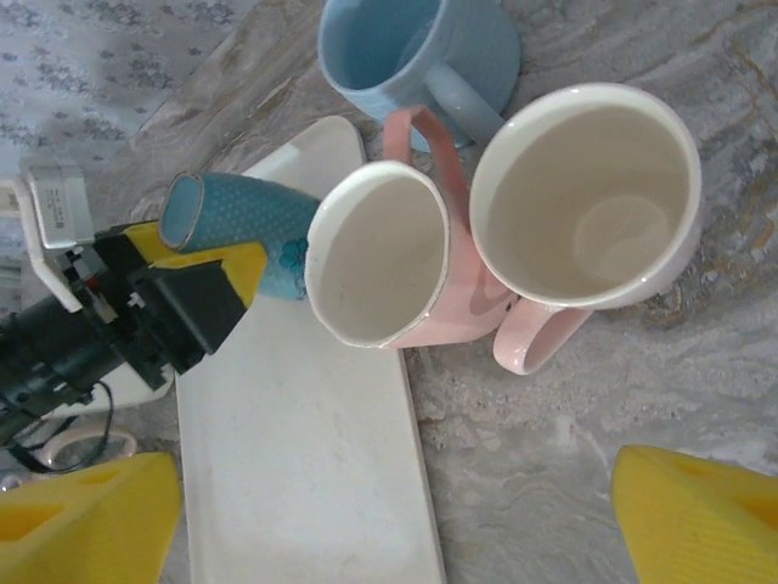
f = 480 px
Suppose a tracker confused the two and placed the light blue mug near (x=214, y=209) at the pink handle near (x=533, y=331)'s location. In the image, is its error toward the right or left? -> Right.
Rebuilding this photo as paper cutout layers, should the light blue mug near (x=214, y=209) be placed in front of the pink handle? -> No.
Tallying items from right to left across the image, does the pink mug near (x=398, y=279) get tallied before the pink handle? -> No.
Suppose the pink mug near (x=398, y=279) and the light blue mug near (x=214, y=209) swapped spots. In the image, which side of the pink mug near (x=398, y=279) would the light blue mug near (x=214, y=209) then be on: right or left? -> Right.
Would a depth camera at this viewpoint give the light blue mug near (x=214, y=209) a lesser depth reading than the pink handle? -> No.
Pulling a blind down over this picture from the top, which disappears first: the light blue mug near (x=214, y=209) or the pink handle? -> The light blue mug.
